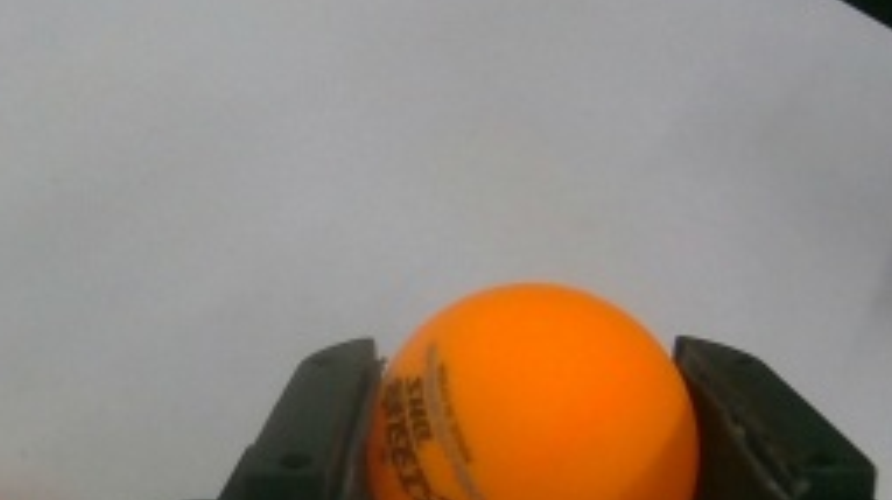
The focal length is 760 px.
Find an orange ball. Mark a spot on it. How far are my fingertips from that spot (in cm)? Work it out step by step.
Where the fingertips would meet: at (516, 403), depth ≈ 11.4 cm
Orange ball: at (536, 428), depth ≈ 7.1 cm
Ahead = object depth - fingertip depth = 7.1 - 11.4 = -4.3 cm
Right of the fingertips ≈ -0.2 cm
Down from the fingertips ≈ -0.1 cm
Distance = √(ahead² + right² + down²) = √((-4.3)² + (-0.2)² + (-0.1)²) = 4.3 cm
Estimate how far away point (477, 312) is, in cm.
8.0
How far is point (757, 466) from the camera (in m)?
0.068
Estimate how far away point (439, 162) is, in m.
0.261
